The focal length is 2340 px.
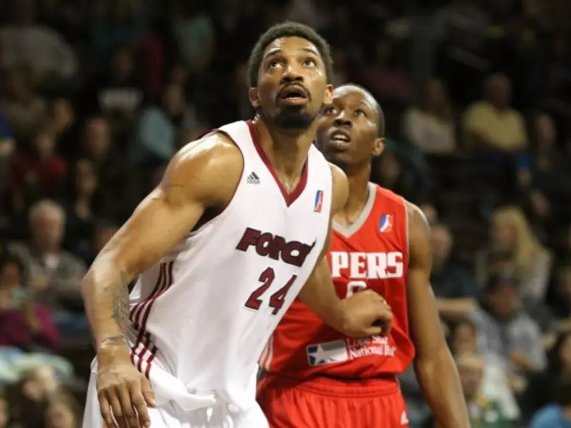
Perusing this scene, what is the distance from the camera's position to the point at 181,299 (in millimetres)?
7682

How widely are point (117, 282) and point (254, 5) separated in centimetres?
1725

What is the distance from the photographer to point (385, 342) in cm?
970

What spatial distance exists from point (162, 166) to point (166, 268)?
1166 cm

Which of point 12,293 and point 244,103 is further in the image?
point 244,103

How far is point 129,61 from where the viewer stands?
2102 cm

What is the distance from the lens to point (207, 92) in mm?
22036

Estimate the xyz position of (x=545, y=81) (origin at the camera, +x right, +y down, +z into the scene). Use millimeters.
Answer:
(2842, -1450, 25625)

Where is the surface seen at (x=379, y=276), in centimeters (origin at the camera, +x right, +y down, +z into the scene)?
(39, 26, 970)

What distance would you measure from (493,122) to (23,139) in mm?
6064

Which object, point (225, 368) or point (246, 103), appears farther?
point (246, 103)

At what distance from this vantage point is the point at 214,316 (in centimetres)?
774

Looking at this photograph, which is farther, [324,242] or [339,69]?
[339,69]

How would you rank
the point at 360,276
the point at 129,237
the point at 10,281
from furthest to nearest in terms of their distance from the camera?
the point at 10,281
the point at 360,276
the point at 129,237

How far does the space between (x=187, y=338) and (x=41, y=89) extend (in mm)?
13734

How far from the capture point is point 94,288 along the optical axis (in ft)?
22.7

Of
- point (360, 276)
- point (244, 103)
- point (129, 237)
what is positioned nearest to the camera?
point (129, 237)

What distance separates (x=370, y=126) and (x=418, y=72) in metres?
16.0

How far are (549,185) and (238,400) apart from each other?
1560 centimetres

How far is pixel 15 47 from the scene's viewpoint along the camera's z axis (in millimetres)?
21702

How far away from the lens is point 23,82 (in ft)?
66.4

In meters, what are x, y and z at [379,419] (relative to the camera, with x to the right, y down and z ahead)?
(0.39, 0.85, 9.69)

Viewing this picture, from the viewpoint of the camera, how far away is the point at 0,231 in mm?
17919
